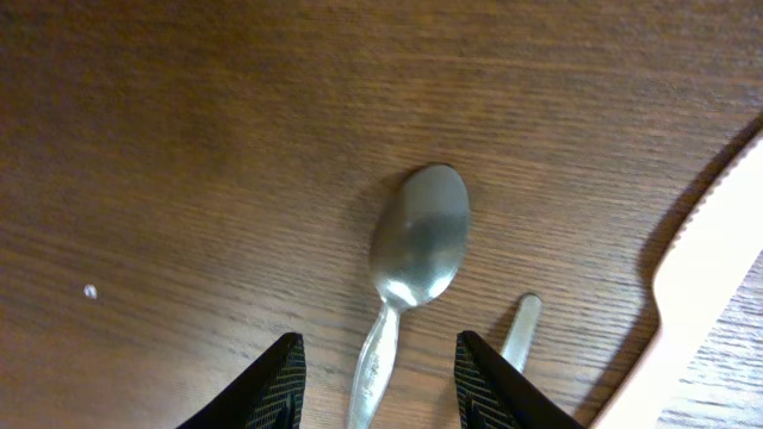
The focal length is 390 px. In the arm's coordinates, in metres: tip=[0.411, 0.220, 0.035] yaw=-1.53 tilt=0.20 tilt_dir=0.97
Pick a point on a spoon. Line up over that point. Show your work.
Spoon: at (416, 238)
Going straight down, the gripper lands at: (395, 286)
Offset right in the image ≈ 0.007 m
Offset up in the image ≈ 0.017 m
Image right, in the arm's axes = (cos(yaw), sin(yaw)) = (cos(-1.53), sin(-1.53)) = (0.041, -0.999)
Image up, in the arm's axes = (-sin(yaw), cos(yaw)) = (0.999, 0.041)
Move = offset right × image right + offset up × image up = 0.007 × (0.041, -0.999) + 0.017 × (0.999, 0.041) = (0.017, -0.006) m
Target = tip + move = (0.411, 0.220) + (0.017, -0.006) = (0.428, 0.214) m
Distance to move = √(0.017² + (-0.006)²) = 0.018 m
Already lined up (within 0.02 m)? 0.018 < 0.02, so yes
